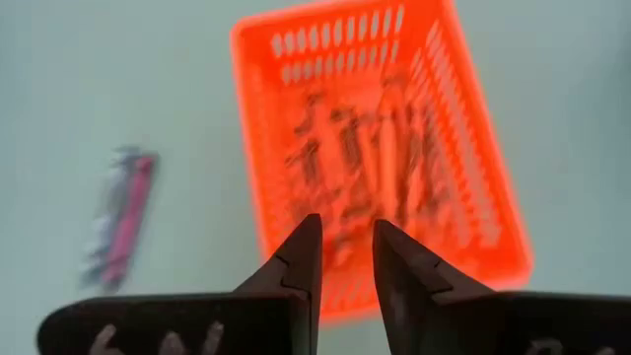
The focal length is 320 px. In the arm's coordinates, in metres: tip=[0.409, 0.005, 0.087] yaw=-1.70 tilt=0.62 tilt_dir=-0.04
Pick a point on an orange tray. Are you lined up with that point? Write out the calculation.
Orange tray: pixel (371, 144)
Where the gripper would land if lowered straight down: (346, 246)
Gap right in the picture ≈ 0.015 m
Gap up in the picture ≈ 0.060 m
Picture right, in the arm's axes = (cos(yaw), sin(yaw)) = (cos(-1.70), sin(-1.70)) = (-0.129, -0.992)
Picture up, in the arm's axes = (-sin(yaw), cos(yaw)) = (0.992, -0.129)
Move = gap right × picture right + gap up × picture up = 0.015 × (-0.129, -0.992) + 0.060 × (0.992, -0.129) = (0.058, -0.023) m
New position = tip + move = (0.409, 0.005) + (0.058, -0.023) = (0.467, -0.018) m
Length of the move = √(0.058² + (-0.023)²) = 0.062 m
Lined up (within 0.02 m)? 0.062 ≥ 0.02, so no
